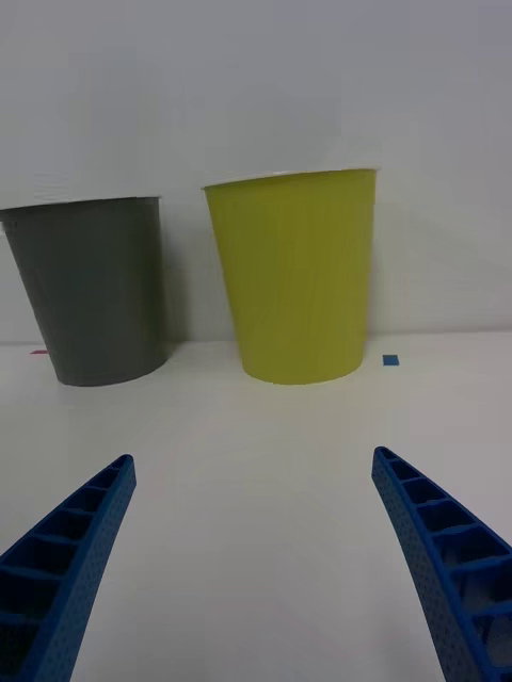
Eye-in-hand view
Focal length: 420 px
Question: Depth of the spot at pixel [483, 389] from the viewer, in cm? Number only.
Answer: 44.1

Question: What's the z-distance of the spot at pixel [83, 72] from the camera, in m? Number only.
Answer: 0.581

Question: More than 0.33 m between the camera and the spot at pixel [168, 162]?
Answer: yes

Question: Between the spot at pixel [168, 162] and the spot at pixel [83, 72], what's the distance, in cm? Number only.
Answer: 16.4

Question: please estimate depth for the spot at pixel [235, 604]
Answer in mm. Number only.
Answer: 227

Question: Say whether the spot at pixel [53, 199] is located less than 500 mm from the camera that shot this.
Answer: no

